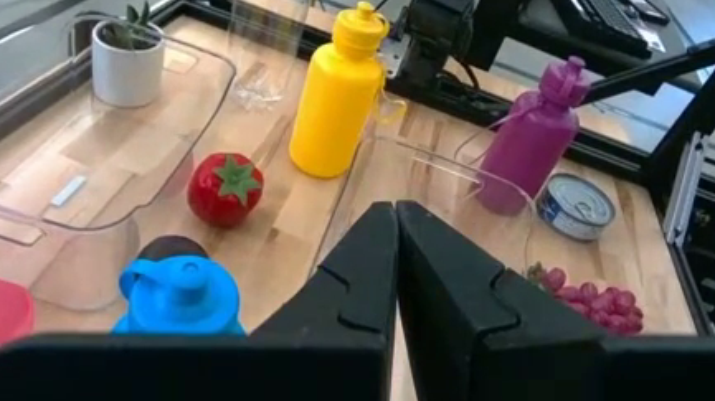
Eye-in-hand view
Query: Measuring in pixels up from the bottom edge of the photo, is the cap at (x=360, y=30) at a greater height than the blue bottle at (x=180, y=287)?
1) no 2) yes
Result: 2) yes
Query: Dragging a cursor across the photo from the right edge to the left edge, which would it pass first, the blue bottle at (x=180, y=287) or the cap at (x=360, y=30)?
1) the cap 2) the blue bottle
Result: 1) the cap
Query: Suppose a robot labels objects in order along a horizontal pass, and the blue bottle at (x=180, y=287) gets an earlier label than the cap at (x=360, y=30). Did it start at the left or right?
1) left 2) right
Result: 1) left
